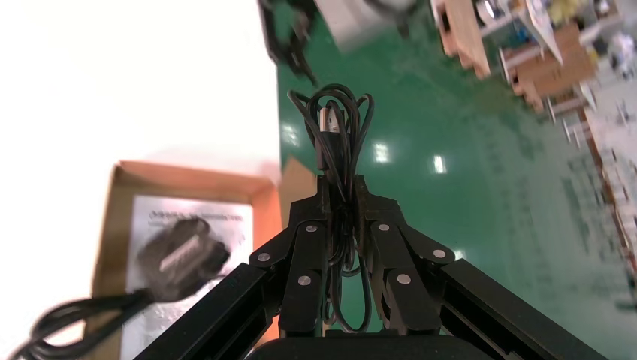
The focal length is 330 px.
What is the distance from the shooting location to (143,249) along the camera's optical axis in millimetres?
335

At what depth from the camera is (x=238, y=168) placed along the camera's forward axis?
458mm

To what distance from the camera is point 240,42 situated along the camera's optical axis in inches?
20.23

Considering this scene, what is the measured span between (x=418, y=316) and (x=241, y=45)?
524mm

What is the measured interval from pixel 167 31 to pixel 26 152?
226 millimetres

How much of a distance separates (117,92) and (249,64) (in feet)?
0.675

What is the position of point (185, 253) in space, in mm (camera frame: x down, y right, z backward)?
(72, -137, -333)

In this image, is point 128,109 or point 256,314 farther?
point 128,109

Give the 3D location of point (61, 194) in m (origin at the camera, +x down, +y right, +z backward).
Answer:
(0.011, -0.253, -0.318)

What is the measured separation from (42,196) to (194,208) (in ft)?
0.470

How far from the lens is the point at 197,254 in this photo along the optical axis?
1.115 ft

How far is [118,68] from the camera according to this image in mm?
378

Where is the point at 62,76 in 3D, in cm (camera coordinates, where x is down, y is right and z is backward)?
(-11.2, -26.9, -33.8)

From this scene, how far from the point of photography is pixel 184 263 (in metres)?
0.329

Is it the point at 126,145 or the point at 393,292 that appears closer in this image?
the point at 393,292

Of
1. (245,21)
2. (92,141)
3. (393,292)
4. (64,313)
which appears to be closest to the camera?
(393,292)

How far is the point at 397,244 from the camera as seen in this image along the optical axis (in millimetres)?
104

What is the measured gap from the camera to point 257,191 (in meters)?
0.444

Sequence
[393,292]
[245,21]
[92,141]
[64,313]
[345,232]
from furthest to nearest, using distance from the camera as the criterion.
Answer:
[245,21], [92,141], [64,313], [345,232], [393,292]

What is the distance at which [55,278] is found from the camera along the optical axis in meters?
0.300

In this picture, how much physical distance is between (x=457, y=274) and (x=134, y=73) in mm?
426

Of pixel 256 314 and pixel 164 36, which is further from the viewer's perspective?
pixel 164 36

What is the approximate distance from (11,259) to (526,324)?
1.254 ft
